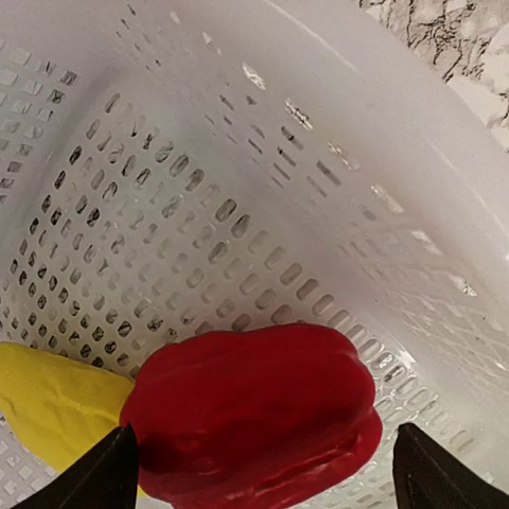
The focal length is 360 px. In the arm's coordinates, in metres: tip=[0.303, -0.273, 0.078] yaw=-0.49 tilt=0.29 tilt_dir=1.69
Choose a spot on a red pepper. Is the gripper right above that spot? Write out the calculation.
Red pepper: pixel (258, 419)
Spot straight below the gripper: (269, 429)
Gap right in the image ≈ -0.004 m
Gap up in the image ≈ 0.003 m
Image right, in the arm's axes = (cos(yaw), sin(yaw)) = (cos(-0.49), sin(-0.49)) = (0.882, -0.471)
Image up, in the arm's axes = (-sin(yaw), cos(yaw)) = (0.471, 0.882)
Move = gap right · image right + gap up · image up = -0.004 · (0.882, -0.471) + 0.003 · (0.471, 0.882) = (-0.002, 0.005) m
Goal = tip + move = (0.303, -0.273) + (-0.002, 0.005) = (0.301, -0.268) m
Length of the move = √((-0.002)² + 0.005²) = 0.005 m
Lined up (within 0.02 m)? 0.005 < 0.02, so yes
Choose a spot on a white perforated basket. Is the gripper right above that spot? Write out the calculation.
White perforated basket: pixel (150, 174)
Spot straight below the gripper: (269, 429)
Gap right in the image ≈ -0.062 m
Gap up in the image ≈ 0.080 m
Image right, in the arm's axes = (cos(yaw), sin(yaw)) = (cos(-0.49), sin(-0.49)) = (0.882, -0.471)
Image up, in the arm's axes = (-sin(yaw), cos(yaw)) = (0.471, 0.882)
Move = gap right · image right + gap up · image up = -0.062 · (0.882, -0.471) + 0.080 · (0.471, 0.882) = (-0.017, 0.100) m
Goal = tip + move = (0.303, -0.273) + (-0.017, 0.100) = (0.286, -0.173) m
Length of the move = √((-0.017)² + 0.100²) = 0.101 m
Lined up (within 0.02 m)? 0.101 ≥ 0.02, so no
